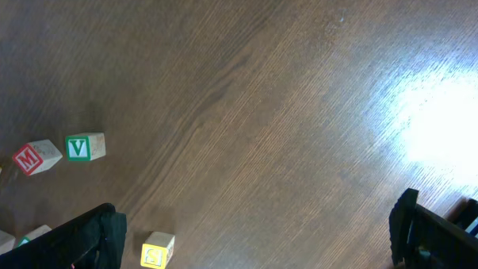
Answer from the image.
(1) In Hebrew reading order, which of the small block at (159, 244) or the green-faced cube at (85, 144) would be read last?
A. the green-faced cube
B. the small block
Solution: A.
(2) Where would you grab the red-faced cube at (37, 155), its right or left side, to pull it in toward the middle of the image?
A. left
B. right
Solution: B.
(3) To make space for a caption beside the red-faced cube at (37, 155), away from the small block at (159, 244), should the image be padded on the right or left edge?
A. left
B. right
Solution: A.
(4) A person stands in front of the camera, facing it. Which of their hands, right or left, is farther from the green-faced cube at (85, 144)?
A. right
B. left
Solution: B.
